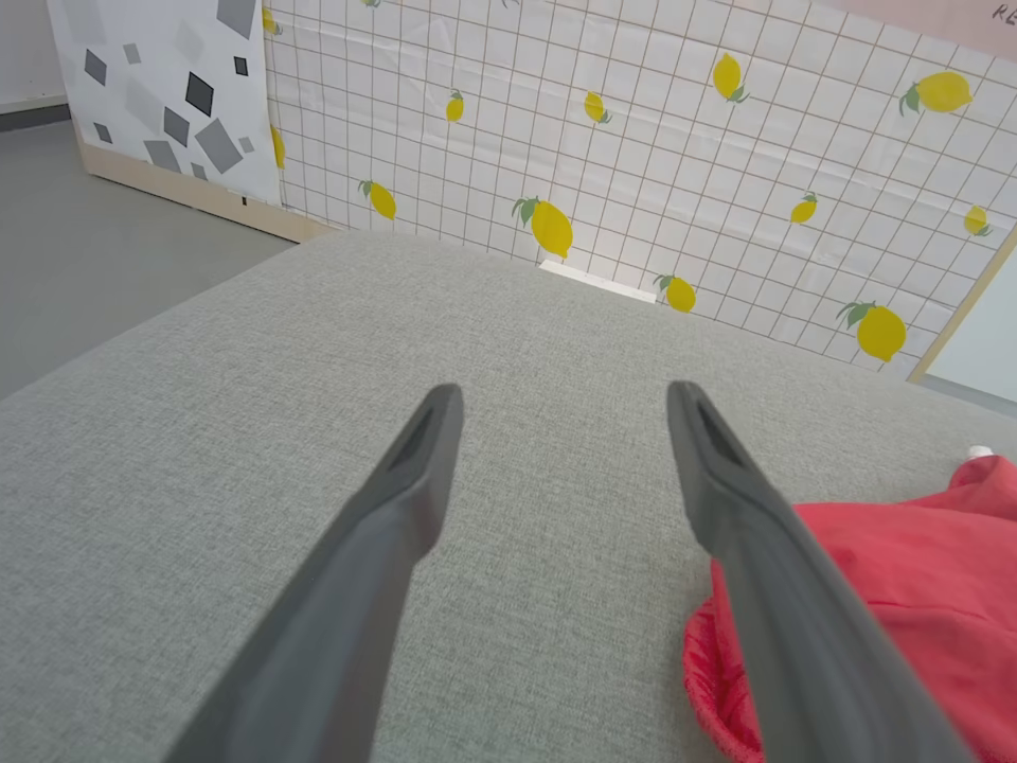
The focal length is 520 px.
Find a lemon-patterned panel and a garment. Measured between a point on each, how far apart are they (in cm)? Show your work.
Lemon-patterned panel: at (714, 159), depth: about 79.2 cm
Garment: at (980, 595), depth: about 16.1 cm
Offset across the image: about 40.4 cm
Depth offset = 79.2 - 16.1 = 63.1 cm
Total distance = sqrt(offset across the image^2 + depth offset^2) = sqrt(40.4^2 + 63.1^2) = 74.9 cm
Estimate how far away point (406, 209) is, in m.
0.989
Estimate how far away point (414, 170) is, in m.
0.941
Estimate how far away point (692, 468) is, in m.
0.089
